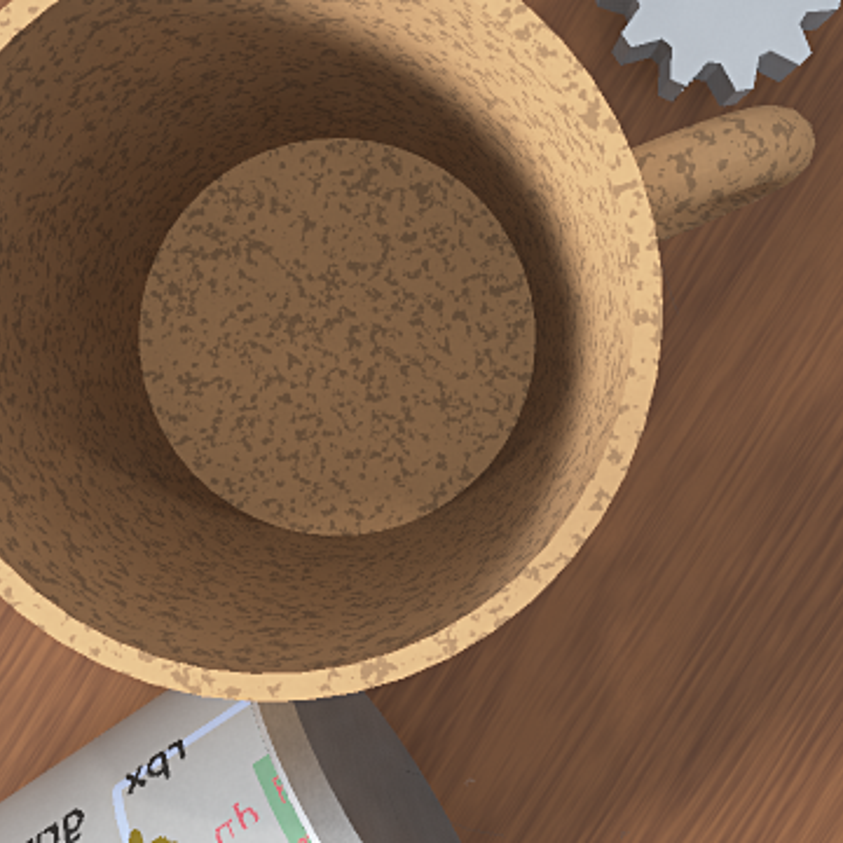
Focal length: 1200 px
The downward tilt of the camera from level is 88°.
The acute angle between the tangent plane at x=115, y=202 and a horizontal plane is 88°.
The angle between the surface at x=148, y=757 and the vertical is 30°.
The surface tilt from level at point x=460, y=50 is 88°.
